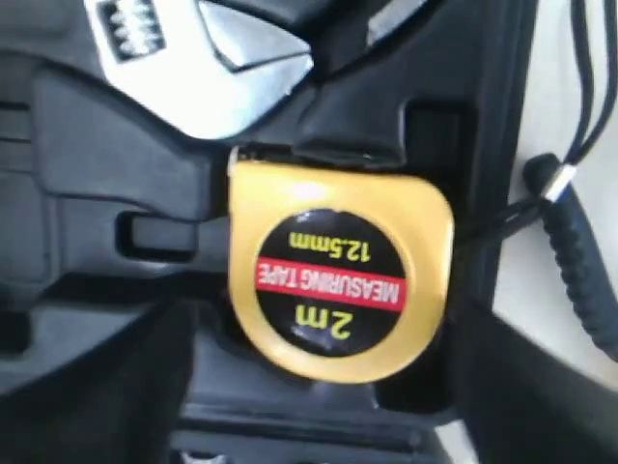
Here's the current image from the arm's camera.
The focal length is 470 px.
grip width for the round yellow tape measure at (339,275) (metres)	0.058
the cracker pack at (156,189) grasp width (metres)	no cracker pack in this image
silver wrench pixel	(212,57)
